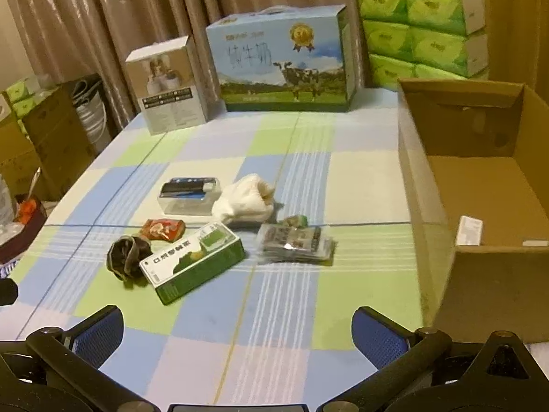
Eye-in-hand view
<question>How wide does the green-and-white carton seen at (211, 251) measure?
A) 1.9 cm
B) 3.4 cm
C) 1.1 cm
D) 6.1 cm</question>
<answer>D</answer>
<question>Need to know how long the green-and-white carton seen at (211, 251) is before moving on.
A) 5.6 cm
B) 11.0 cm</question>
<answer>B</answer>
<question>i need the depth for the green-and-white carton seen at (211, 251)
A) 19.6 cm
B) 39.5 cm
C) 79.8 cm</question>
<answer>B</answer>
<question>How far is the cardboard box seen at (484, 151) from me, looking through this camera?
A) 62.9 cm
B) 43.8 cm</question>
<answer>B</answer>
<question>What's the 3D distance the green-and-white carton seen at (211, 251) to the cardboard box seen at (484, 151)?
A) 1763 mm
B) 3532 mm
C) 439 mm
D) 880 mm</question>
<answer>C</answer>
